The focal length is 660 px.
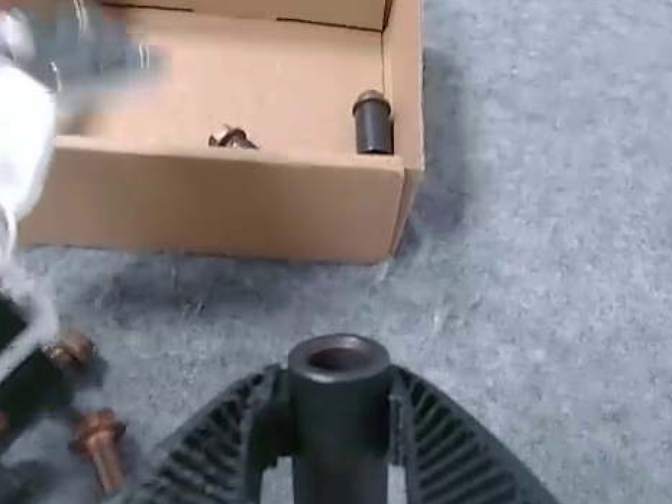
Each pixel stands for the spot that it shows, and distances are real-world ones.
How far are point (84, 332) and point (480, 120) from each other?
8.46 inches

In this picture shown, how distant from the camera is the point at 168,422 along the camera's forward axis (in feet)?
0.828

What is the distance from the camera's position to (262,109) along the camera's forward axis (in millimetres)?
337

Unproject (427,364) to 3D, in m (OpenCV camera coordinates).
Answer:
(0.038, 0.046, 0.266)

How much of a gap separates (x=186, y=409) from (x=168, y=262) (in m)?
0.068

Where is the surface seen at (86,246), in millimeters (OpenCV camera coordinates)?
(-108, -2, 293)

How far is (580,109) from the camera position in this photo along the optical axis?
0.343 meters

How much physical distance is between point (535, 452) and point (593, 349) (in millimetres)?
53

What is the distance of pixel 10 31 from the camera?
18.2 cm

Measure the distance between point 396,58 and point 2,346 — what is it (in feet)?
0.745

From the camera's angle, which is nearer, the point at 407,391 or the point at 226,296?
the point at 407,391

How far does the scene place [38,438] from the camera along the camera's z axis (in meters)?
0.250

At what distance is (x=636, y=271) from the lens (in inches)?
11.42

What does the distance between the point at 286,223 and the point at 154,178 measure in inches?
2.13

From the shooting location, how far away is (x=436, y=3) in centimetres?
39.2

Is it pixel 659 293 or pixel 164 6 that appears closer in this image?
pixel 659 293

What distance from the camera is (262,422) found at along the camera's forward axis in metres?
0.116

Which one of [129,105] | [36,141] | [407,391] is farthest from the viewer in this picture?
[129,105]

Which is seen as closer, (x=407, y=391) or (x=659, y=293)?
(x=407, y=391)

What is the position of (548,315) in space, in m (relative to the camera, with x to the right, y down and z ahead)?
(0.092, 0.027, 0.279)

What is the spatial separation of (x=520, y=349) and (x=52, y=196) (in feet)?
0.656

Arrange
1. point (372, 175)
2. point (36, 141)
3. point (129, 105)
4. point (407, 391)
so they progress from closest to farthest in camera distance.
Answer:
1. point (407, 391)
2. point (36, 141)
3. point (372, 175)
4. point (129, 105)

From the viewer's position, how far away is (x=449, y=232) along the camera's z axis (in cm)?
30.2
